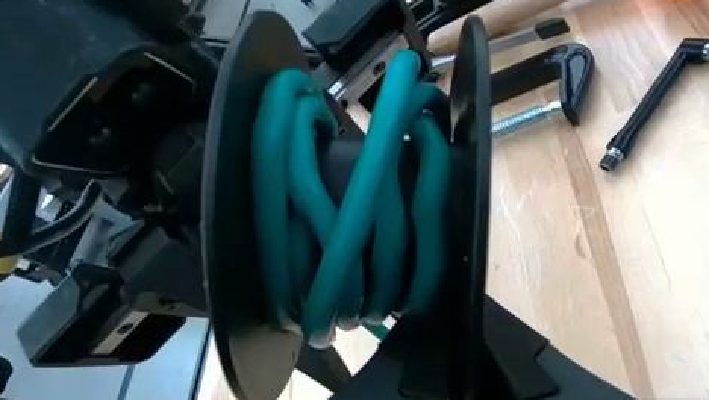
Please report the distance between the lens and pixel (76, 385).
Maybe 2780 mm.
Is pixel (153, 384) located more distant from the camera compared to pixel (331, 194)? (yes/no)
yes
How much farther from the viewer is pixel (94, 399) than pixel (64, 143)?
Close to 2396 mm.
